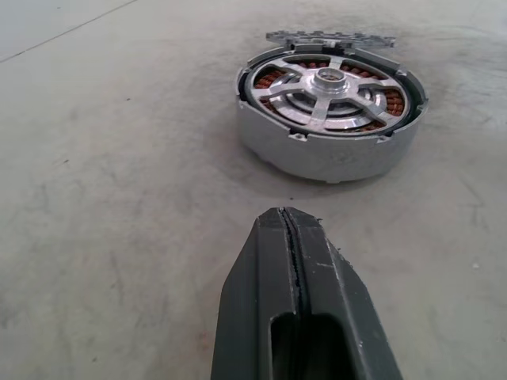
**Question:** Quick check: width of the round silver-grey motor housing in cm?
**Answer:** I'd put it at 8 centimeters.

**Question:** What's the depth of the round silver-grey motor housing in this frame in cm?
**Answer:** Approximately 14 centimeters.

